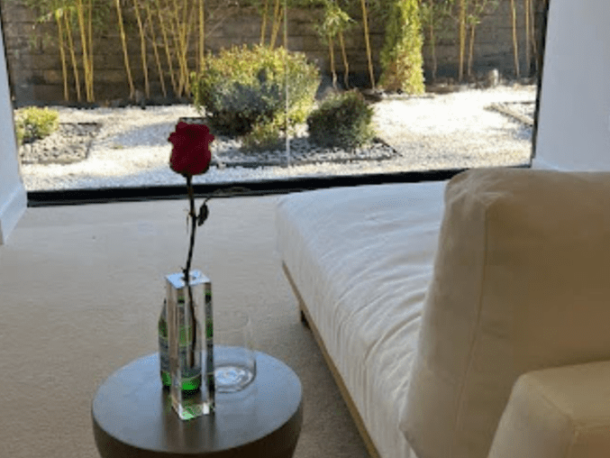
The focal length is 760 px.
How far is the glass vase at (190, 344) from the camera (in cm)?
124.6
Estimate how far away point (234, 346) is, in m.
1.34
